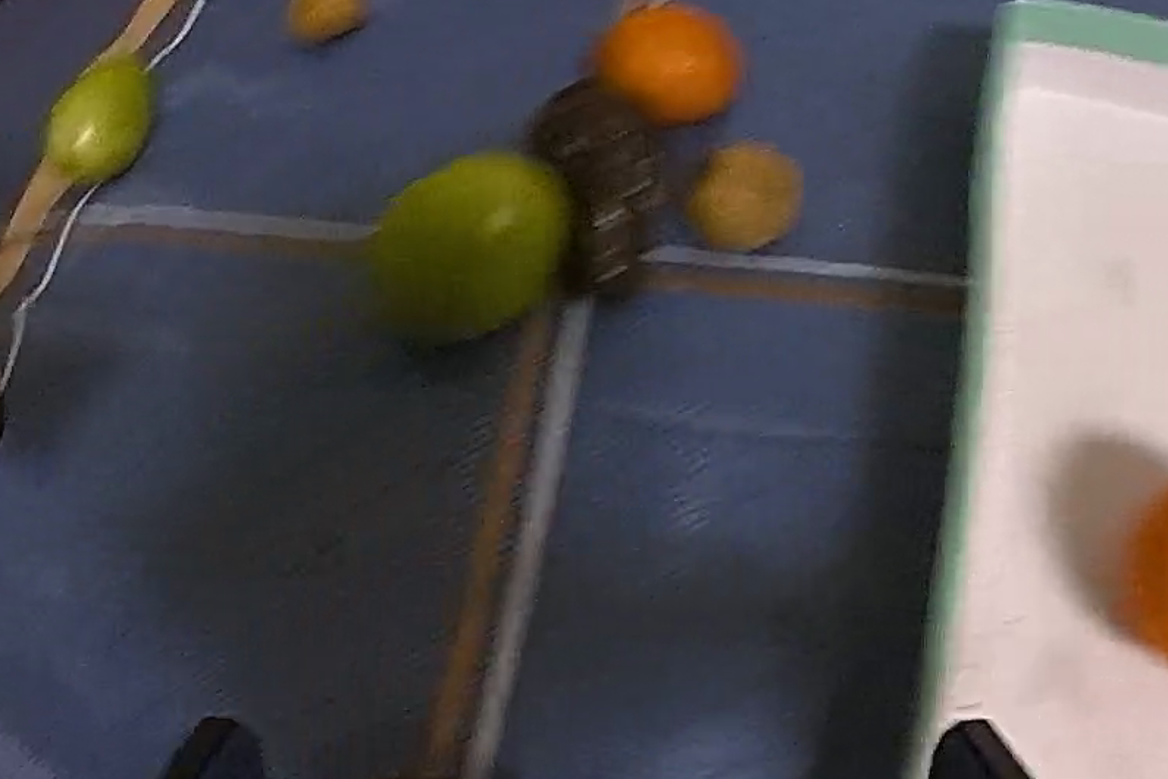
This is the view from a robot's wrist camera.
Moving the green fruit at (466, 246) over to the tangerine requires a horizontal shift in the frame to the right.
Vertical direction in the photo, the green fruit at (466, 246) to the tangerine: up.
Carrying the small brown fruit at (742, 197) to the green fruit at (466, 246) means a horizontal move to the left in the frame.
